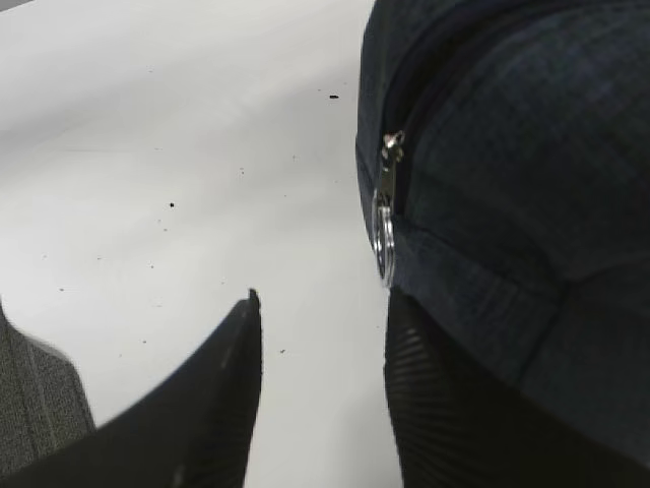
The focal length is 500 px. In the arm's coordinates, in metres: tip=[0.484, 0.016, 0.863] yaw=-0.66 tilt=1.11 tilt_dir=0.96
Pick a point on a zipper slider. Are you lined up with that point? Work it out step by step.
Zipper slider: at (393, 141)
Where the gripper would land if it went straight down: (342, 454)
Gap right in the picture ~ 0.021 m
Gap up in the picture ~ 0.043 m
Picture right, in the arm's axes = (cos(yaw), sin(yaw)) = (cos(-0.66), sin(-0.66)) = (0.790, -0.613)
Picture up, in the arm's axes = (-sin(yaw), cos(yaw)) = (0.613, 0.790)
Move = gap right * picture right + gap up * picture up = 0.021 * (0.790, -0.613) + 0.043 * (0.613, 0.790) = (0.043, 0.021) m
Goal = tip + move = (0.484, 0.016) + (0.043, 0.021) = (0.527, 0.037) m
Distance to move = sqrt(0.043**2 + 0.021**2) = 0.048 m
Lined up (within 0.02 m)? 0.048 >= 0.02, so no
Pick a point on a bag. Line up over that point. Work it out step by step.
Bag: at (504, 147)
Where the gripper would land if it went straight down: (342, 454)
Gap right in the picture ~ 0.040 m
Gap up in the picture ~ 0.020 m
Picture right, in the arm's axes = (cos(yaw), sin(yaw)) = (cos(-0.66), sin(-0.66)) = (0.790, -0.613)
Picture up, in the arm's axes = (-sin(yaw), cos(yaw)) = (0.613, 0.790)
Move = gap right * picture right + gap up * picture up = 0.040 * (0.790, -0.613) + 0.020 * (0.613, 0.790) = (0.044, -0.009) m
Goal = tip + move = (0.484, 0.016) + (0.044, -0.009) = (0.528, 0.007) m
Distance to move = sqrt(0.044**2 + (-0.009)**2) = 0.045 m
Lined up before moving (within 0.02 m)? 0.045 >= 0.02, so no
